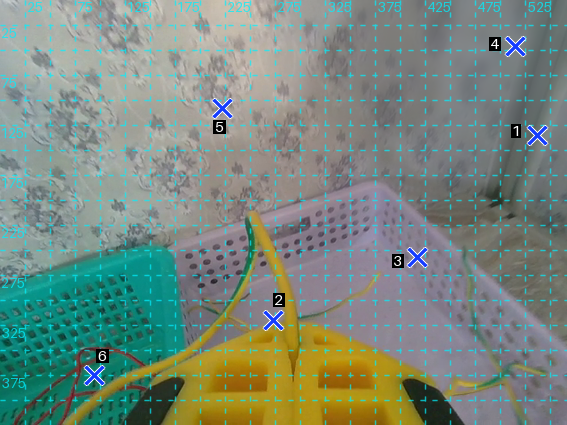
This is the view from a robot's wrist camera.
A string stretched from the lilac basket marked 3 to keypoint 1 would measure 25 centimetres.
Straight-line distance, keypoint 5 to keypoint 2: 22 centimetres.
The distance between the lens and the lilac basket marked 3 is 37 centimetres.
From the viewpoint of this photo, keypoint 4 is 39 centimetres away.
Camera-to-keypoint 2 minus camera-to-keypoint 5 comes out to 6 centimetres.
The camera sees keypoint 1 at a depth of 44 centimetres.
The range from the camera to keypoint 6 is 34 centimetres.
